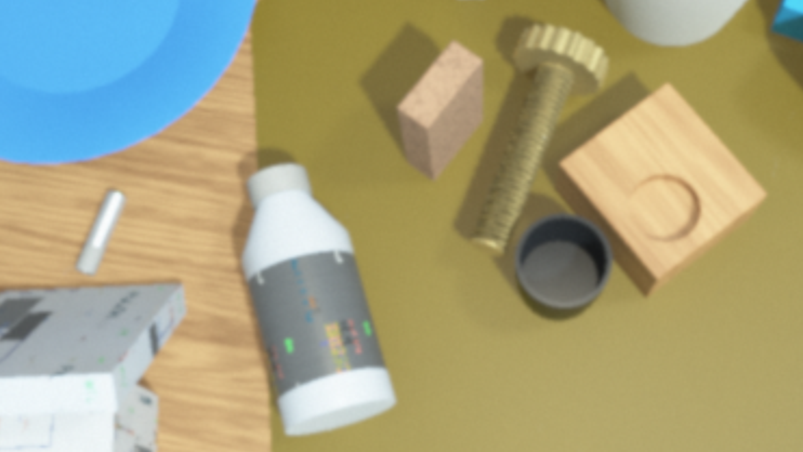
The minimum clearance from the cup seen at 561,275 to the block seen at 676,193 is 0.6 cm.
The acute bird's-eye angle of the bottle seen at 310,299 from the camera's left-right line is 74°.
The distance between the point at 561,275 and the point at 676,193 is 7.0 cm.
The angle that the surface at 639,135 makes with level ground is 0°.
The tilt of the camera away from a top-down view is 18°.
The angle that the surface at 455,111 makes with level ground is 89°.
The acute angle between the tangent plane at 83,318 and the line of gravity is 32°.
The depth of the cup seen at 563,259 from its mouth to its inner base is 3.5 cm.
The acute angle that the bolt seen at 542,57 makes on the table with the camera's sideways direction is 68°.
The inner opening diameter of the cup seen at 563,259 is 4.2 cm.
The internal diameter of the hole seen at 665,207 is 3.5 cm.
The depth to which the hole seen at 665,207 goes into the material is 0.9 cm.
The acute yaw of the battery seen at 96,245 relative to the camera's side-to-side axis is 71°.
